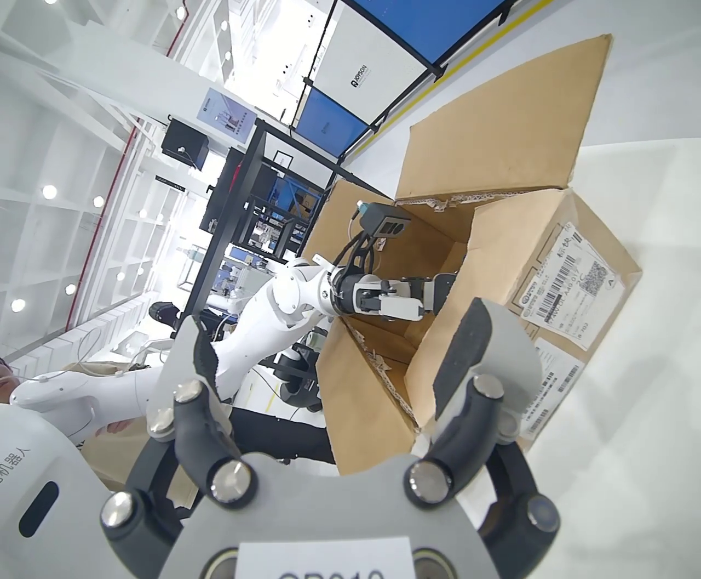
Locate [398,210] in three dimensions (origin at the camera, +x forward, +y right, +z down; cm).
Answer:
(36.1, 7.4, -10.4)

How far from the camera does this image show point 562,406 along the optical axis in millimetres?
277

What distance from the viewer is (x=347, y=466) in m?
0.308

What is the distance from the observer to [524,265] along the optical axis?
0.213 metres

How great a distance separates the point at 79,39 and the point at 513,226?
18.388 ft

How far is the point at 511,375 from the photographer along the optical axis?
7.6 centimetres

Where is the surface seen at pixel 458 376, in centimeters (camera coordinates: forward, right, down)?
(8.5, 3.7, 2.9)

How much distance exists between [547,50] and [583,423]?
1.932m

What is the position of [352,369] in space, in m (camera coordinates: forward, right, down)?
(0.376, 0.012, 0.116)

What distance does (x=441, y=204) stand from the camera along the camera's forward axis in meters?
0.385

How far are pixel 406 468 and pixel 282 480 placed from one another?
0.095ft

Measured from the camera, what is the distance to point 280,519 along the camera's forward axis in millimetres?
56

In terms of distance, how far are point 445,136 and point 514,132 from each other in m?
0.127

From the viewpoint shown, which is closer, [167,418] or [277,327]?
[167,418]

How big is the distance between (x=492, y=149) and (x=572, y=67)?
0.304ft

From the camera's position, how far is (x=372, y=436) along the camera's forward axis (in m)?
0.292

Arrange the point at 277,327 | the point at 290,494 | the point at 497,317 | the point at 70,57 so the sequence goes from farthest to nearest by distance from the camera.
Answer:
the point at 70,57
the point at 277,327
the point at 497,317
the point at 290,494

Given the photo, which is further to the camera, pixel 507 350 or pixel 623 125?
pixel 623 125

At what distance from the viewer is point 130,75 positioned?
10.741 ft

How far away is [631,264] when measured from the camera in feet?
0.781

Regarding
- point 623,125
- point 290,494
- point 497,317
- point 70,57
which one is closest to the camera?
point 290,494

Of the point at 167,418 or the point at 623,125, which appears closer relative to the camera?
the point at 167,418

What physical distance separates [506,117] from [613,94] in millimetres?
1221
